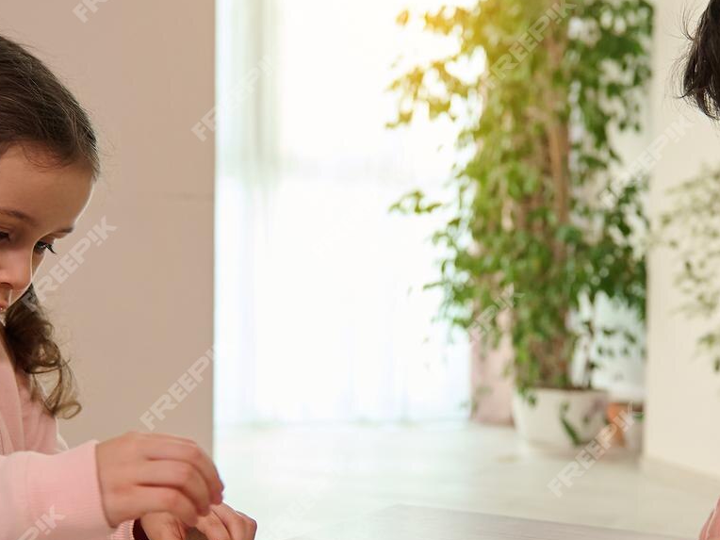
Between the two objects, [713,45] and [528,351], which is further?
[528,351]

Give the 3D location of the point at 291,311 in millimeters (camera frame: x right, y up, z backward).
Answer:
(-308, -195, -5806)

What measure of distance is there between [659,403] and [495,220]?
3.51ft

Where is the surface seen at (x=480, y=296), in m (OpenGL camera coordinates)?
(0.52, -0.11, -5.32)

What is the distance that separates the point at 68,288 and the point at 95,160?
7.60ft

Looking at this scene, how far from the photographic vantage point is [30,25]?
3.52 meters

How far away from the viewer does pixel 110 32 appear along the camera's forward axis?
3.57 meters

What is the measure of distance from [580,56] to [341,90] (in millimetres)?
1307

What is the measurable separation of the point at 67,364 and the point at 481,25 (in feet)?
13.4

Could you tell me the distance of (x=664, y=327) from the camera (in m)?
4.71

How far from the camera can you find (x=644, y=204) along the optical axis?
533cm

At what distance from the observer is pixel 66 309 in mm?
3543

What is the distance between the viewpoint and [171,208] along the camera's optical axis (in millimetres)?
3650

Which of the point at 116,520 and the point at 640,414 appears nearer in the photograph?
the point at 116,520

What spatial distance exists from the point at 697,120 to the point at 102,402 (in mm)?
2299

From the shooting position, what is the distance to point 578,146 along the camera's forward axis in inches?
202

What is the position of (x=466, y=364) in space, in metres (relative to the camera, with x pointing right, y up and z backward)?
(0.53, -0.47, -6.19)

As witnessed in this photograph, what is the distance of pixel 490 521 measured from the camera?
47.9 inches

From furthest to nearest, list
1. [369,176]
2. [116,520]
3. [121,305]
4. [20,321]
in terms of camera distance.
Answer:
[369,176], [121,305], [20,321], [116,520]

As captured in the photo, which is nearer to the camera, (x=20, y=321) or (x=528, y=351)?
(x=20, y=321)

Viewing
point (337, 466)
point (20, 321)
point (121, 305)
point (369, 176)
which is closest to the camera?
point (20, 321)

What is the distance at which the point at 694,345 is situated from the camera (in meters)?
4.51

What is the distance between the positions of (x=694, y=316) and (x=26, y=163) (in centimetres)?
365
